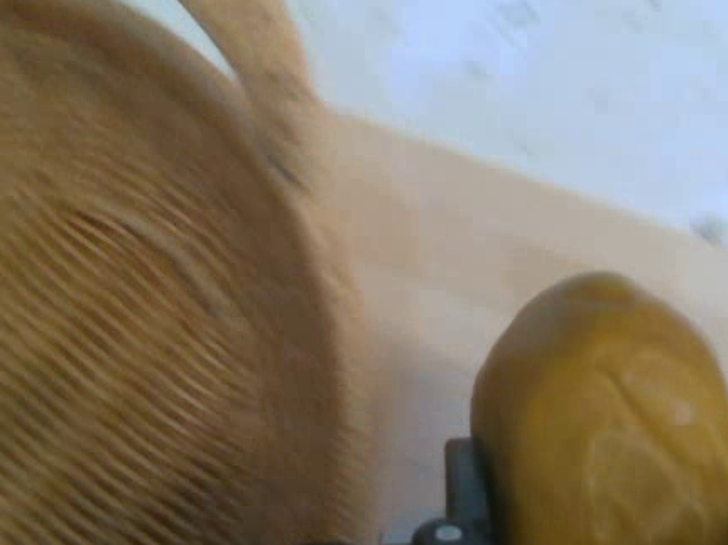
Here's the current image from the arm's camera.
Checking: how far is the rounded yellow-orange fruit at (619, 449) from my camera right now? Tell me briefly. 0.148 metres or so.
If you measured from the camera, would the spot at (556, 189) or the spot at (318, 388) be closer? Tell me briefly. The spot at (318, 388).
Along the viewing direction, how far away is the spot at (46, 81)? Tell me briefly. The spot at (46, 81) sits about 0.317 metres away.
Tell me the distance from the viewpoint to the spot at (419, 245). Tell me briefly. Around 0.331 metres.
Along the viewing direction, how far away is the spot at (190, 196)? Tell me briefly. That's 0.308 metres.
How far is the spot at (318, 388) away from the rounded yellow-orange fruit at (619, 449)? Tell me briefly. ~0.146 metres
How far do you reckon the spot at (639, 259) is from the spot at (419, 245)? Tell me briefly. I get 0.071 metres.
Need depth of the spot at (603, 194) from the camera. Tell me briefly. Around 0.334 metres.
